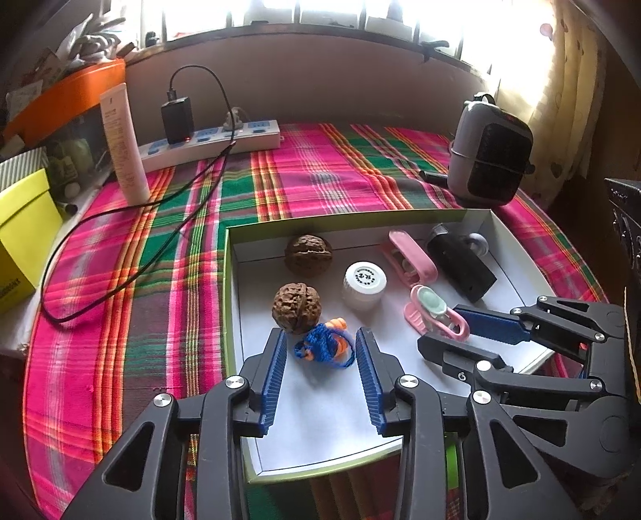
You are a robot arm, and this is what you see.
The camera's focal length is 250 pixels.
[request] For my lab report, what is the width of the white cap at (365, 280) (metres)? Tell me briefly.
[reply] To grasp the white cap at (365, 280), the gripper must open about 0.026 metres.
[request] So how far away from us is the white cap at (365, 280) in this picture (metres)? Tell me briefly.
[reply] Along the camera's viewing axis, the white cap at (365, 280) is 0.153 metres out.
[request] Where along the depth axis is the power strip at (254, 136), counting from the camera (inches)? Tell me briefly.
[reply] The camera sees the power strip at (254, 136) at a depth of 11.7 inches.
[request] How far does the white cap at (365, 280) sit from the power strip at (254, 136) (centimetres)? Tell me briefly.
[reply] The distance from the power strip at (254, 136) to the white cap at (365, 280) is 27.0 centimetres.
